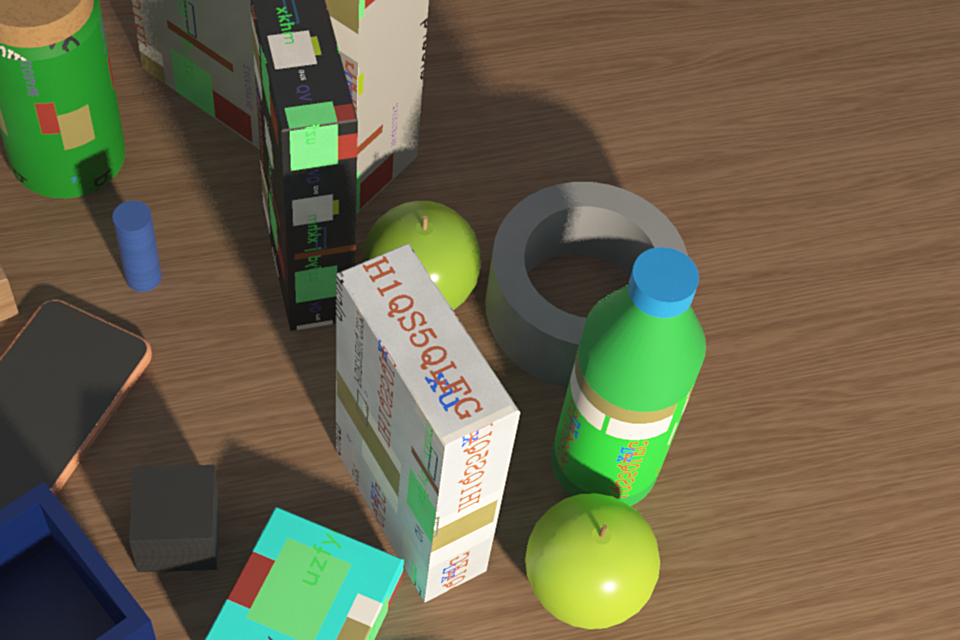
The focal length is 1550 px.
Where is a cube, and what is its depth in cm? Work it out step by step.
Pixel: (174, 518)
Endpoints: (174, 466), (174, 570)
Apparent span = 570 - 466 = 104 px
Actual span ≈ 5.4 cm
Depth = focal length · actual span / apparent span = 1550 · 5.4 / 104 = 80.5 cm
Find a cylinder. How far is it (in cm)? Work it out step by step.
Pixel: (137, 245)
Endpoints: (119, 249), (155, 243)
Apparent span = √((155 - 119)² + (249 - 243)²) = 36 px
Actual span ≈ 2.0 cm
Depth = focal length · actual span / apparent span = 1550 · 2.0 / 36 = 86.1 cm
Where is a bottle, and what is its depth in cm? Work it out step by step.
Pixel: (631, 381)
Endpoints: (575, 359), (690, 391)
Apparent span = √((690 - 575)² + (391 - 359)²) = 119 px
Actual span ≈ 5.8 cm
Depth = focal length · actual span / apparent span = 1550 · 5.8 / 119 = 75.5 cm
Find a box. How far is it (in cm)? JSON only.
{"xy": [420, 420], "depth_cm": 67.1}
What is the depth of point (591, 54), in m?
1.012
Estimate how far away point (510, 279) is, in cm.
85.5
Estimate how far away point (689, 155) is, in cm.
97.4
